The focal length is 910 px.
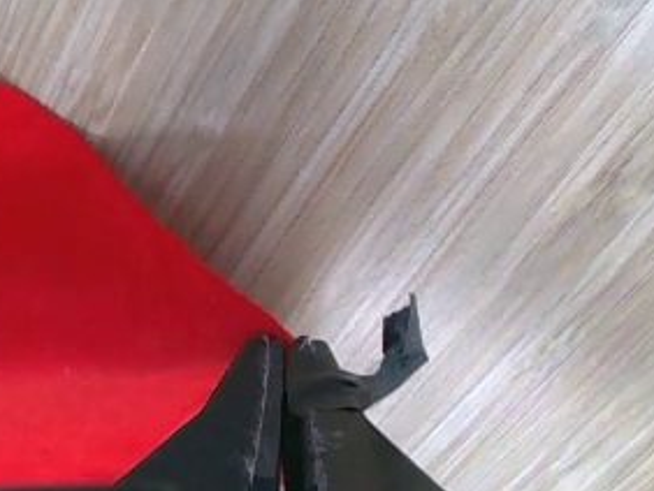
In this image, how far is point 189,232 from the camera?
0.671ft

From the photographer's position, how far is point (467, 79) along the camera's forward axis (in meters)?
0.180

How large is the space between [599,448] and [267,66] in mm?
120

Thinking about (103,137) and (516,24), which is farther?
(103,137)

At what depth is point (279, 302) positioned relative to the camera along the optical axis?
0.689 feet

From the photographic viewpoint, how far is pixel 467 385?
215mm

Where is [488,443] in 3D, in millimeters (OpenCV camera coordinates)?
(39, 48, 222)

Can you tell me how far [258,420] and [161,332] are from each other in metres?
0.101

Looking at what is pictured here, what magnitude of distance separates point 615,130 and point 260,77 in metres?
0.072

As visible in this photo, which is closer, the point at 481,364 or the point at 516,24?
the point at 516,24

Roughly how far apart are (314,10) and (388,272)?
6.0 cm

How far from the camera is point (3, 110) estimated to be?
0.632 ft

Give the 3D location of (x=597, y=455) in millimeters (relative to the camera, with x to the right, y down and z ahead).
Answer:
(65, 51, 220)

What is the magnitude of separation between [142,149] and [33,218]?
1.17 inches

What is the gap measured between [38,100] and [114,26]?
0.025 m

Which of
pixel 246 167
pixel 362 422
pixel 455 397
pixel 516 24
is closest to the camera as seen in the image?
pixel 362 422

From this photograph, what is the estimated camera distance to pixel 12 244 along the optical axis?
0.202 metres

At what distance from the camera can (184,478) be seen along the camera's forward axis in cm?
8.8

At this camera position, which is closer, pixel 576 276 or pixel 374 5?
pixel 374 5

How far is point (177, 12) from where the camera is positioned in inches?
7.13

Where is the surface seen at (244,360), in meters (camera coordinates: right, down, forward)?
(-0.012, 0.017, 0.133)

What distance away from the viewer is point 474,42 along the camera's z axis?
6.96 inches

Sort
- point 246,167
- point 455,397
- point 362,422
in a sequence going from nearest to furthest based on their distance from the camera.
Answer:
point 362,422 → point 246,167 → point 455,397
